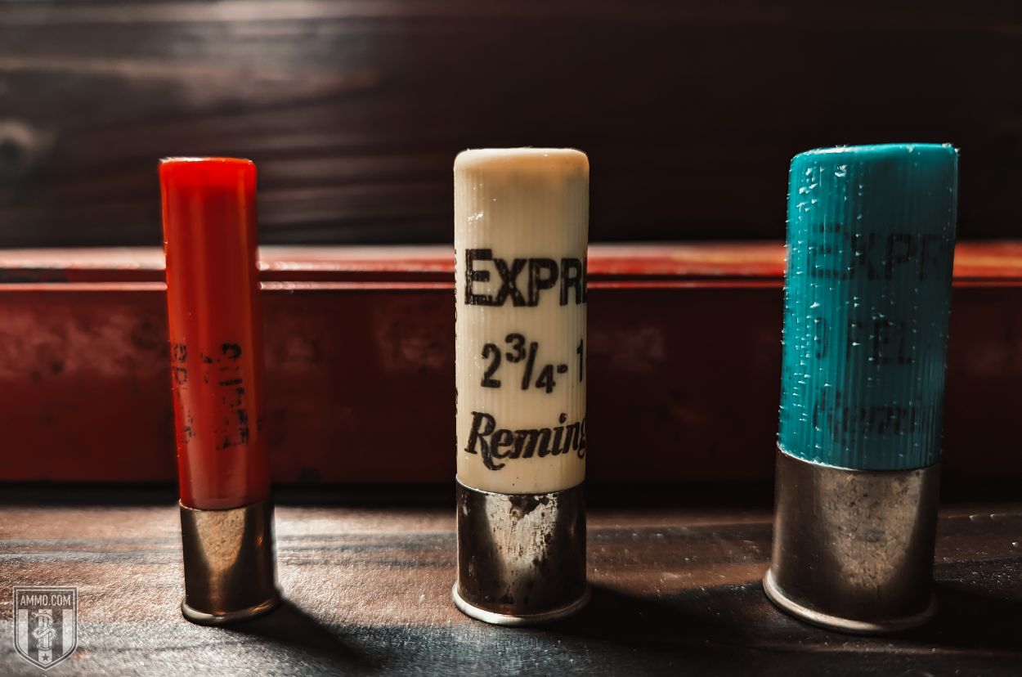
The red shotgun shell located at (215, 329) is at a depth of eleven centimetres.
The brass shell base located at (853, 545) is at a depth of twelve centimetres.
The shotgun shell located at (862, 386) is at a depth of eleven centimetres.
